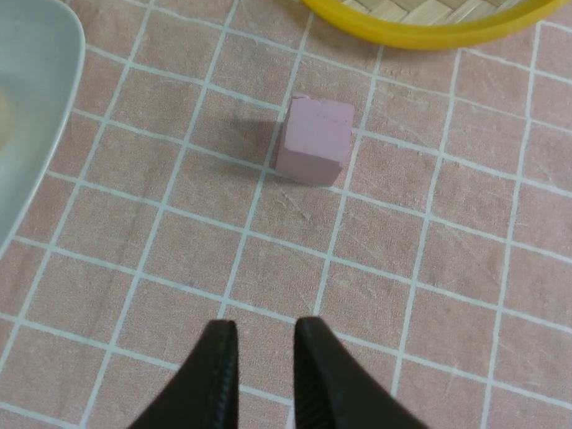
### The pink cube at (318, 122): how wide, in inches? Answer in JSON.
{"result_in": 1.4}

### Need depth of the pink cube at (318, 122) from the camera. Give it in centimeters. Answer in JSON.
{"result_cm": 29.5}

